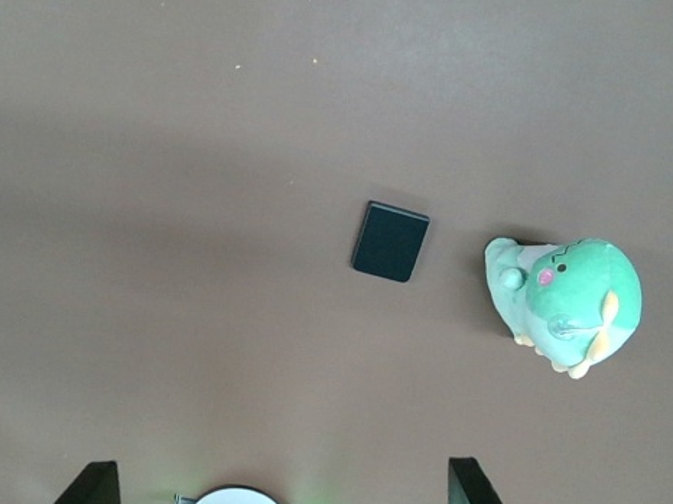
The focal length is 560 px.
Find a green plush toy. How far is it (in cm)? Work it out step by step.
Position in the image: (566, 299)
Opposite edges: (563, 246), (563, 370)
Apparent size = 370 - 246 = 124 px
Physical size ≈ 12.0 cm
Distance from the camera = focal length * physical size / apparent size = 560 * 12.0 / 124 = 54.2 cm
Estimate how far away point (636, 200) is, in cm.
64.7
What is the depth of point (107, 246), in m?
0.667
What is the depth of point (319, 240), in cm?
66.4
